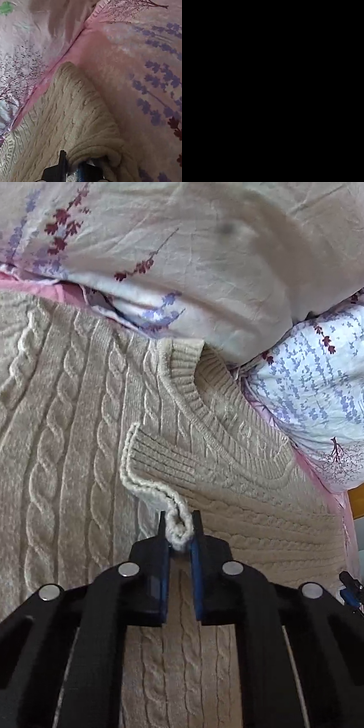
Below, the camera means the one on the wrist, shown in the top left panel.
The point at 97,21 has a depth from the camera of 23 cm.
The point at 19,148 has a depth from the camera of 21 cm.
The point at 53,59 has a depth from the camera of 23 cm.
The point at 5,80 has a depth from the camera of 21 cm.
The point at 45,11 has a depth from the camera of 20 cm.
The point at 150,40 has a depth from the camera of 14 cm.
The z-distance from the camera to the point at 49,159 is 15 cm.
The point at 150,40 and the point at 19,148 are 24 cm apart.
